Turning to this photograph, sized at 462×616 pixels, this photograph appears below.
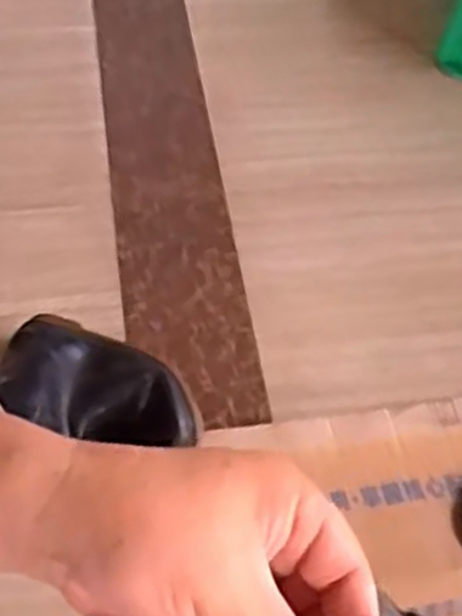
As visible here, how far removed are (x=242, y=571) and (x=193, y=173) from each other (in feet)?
2.999

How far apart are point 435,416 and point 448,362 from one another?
9.1 cm

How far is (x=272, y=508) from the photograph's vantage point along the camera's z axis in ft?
1.036

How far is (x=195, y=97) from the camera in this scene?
1259mm

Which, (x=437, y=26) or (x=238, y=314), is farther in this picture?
(x=437, y=26)

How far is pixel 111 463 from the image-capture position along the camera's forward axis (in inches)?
12.29

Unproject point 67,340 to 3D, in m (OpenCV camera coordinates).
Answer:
(-0.174, 0.033, 0.915)

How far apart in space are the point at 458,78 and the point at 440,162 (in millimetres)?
218

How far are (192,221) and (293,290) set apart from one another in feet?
0.542

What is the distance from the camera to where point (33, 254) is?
1078mm

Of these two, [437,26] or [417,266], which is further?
[437,26]

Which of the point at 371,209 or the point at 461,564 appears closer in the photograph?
the point at 461,564

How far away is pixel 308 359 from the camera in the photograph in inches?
40.52

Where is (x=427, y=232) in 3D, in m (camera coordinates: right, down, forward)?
(0.262, -0.104, 1.157)

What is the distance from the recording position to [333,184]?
1.194 metres

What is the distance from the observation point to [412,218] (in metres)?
1.169

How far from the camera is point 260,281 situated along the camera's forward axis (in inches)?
42.94

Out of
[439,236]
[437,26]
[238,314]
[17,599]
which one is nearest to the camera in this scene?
[17,599]

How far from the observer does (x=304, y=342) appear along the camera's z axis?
3.423 ft

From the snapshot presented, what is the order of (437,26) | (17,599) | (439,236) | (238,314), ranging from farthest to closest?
1. (437,26)
2. (439,236)
3. (238,314)
4. (17,599)

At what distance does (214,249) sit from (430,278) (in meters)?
0.279

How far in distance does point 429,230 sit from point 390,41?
0.425m

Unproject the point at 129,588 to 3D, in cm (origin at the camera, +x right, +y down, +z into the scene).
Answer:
(-3.4, 9.2, 29.6)
